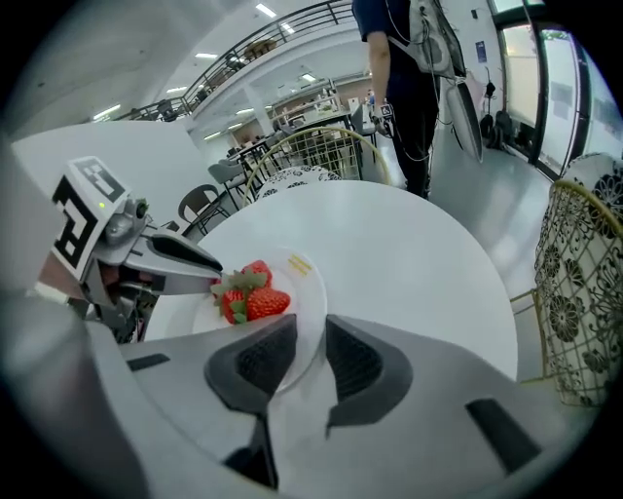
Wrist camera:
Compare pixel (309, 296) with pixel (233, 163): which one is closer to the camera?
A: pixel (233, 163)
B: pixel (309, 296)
B
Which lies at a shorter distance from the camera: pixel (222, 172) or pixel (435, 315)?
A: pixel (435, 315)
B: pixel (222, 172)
A
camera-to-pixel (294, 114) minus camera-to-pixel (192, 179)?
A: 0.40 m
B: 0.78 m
B
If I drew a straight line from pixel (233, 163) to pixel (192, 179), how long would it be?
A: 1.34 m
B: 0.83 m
A
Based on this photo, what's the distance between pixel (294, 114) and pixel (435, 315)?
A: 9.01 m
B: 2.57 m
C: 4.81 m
C
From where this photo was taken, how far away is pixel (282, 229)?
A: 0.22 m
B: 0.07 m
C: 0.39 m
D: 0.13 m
A
